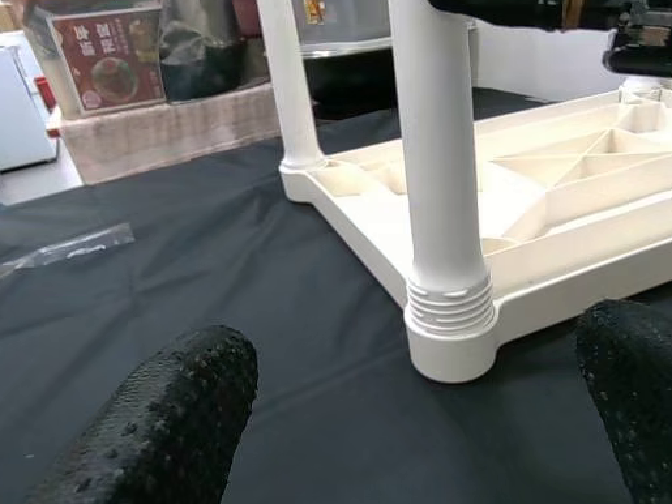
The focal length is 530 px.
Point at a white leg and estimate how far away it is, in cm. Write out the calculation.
Location: (449, 312)
Edge pixels: (435, 10), (454, 381)
Size in pixels = √((454 - 435)² + (381 - 10)²) = 371 px
Real size ≈ 17.6 cm
Depth = focal length · real size / size in pixels = 530 · 17.6 / 371 = 25.1 cm
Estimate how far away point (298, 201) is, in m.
0.542
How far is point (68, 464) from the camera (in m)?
0.060
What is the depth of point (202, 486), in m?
0.075
